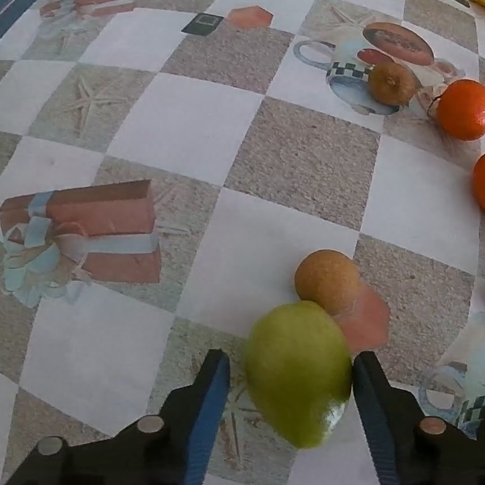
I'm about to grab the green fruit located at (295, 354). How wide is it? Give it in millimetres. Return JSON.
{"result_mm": 36}
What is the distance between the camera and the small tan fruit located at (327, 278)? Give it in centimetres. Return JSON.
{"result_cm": 13.2}
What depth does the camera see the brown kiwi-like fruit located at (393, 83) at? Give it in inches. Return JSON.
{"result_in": 6.4}
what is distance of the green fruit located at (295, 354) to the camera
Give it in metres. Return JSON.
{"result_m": 0.110}
